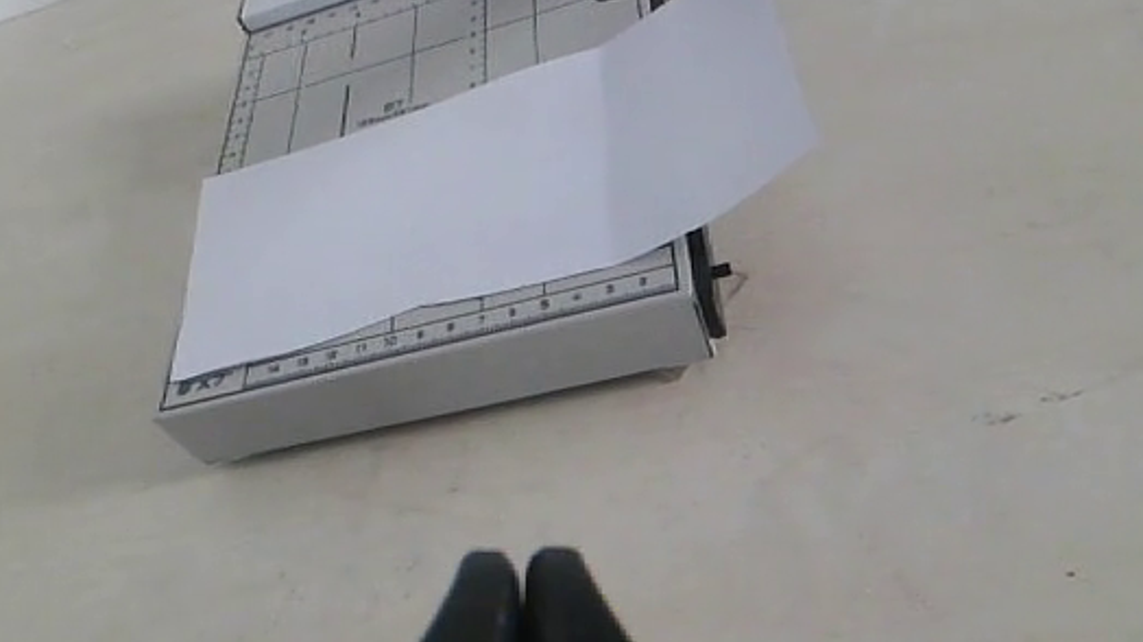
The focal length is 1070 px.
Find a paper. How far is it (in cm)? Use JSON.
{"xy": [592, 156], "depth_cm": 35.0}
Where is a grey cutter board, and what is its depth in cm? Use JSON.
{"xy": [337, 66], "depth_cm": 43.5}
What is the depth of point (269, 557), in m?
0.345
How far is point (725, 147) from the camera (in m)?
0.318
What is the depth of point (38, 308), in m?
0.468
